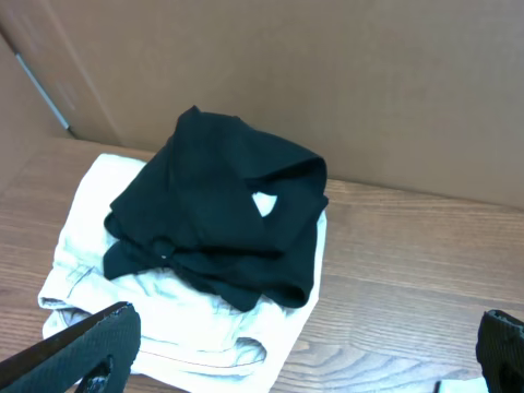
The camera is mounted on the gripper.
How wide should I open the fingers to get around the black garment? (in centimeters) Tell me briefly. -> Around 21.4cm, I'd say.
